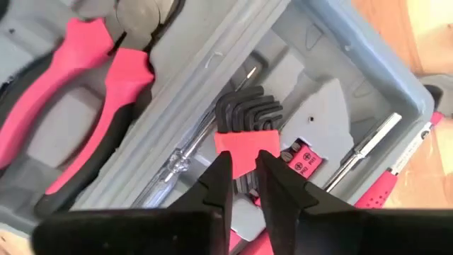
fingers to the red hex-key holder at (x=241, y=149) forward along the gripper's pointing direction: 1.7 centimeters
